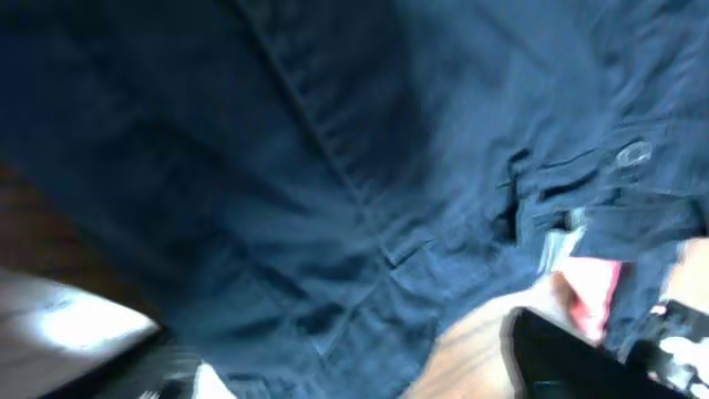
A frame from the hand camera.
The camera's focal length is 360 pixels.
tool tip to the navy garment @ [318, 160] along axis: 0.024 meters
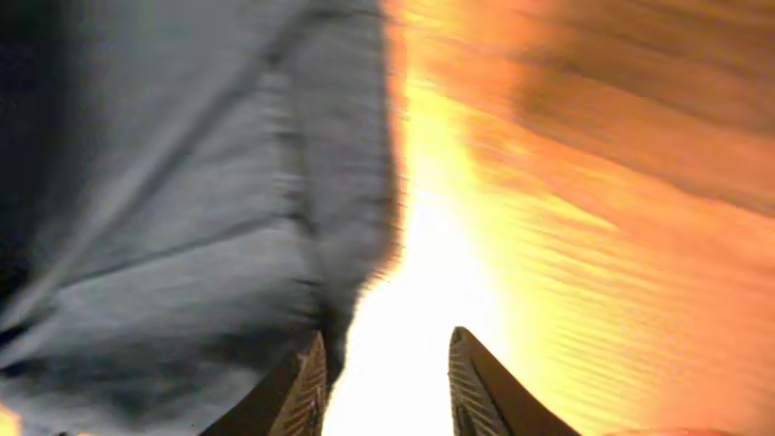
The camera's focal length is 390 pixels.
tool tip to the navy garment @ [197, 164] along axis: 0.108 meters
